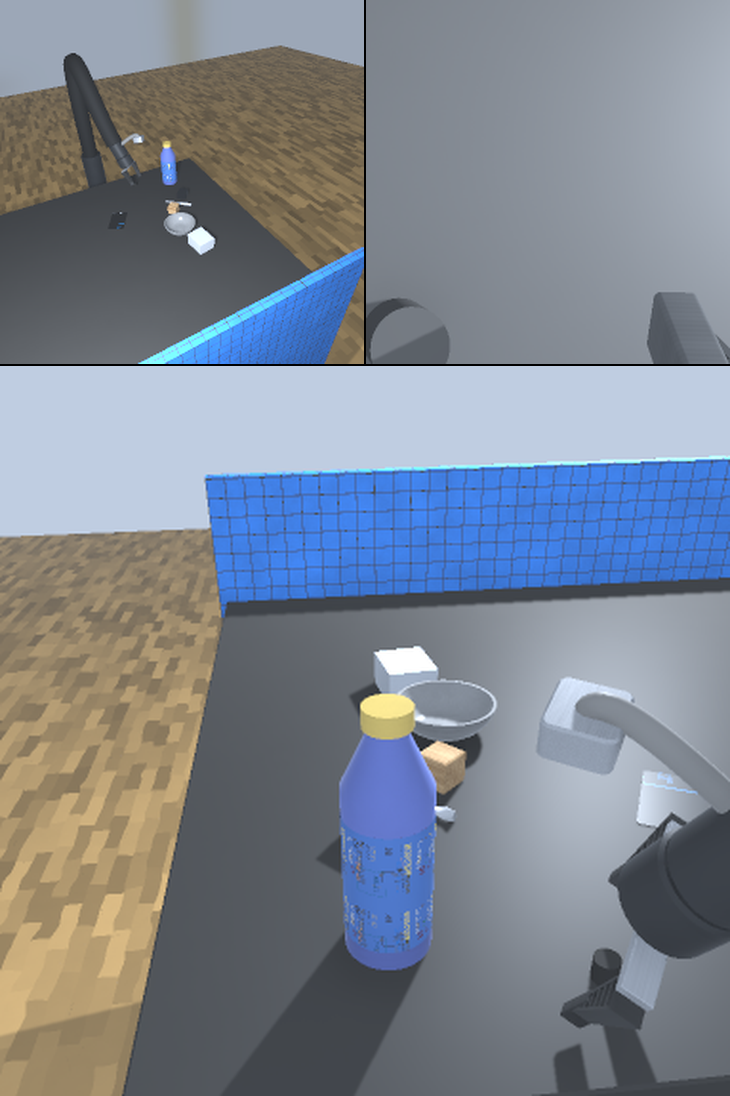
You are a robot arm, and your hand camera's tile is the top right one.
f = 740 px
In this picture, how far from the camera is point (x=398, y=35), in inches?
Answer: 6.9in
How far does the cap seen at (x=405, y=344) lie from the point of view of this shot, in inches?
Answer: 6.2in
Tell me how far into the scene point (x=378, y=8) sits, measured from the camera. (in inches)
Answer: 6.8in
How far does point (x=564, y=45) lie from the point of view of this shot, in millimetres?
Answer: 190mm
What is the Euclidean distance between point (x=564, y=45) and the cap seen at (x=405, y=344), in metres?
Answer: 0.084m
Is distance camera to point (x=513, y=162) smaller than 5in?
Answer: no
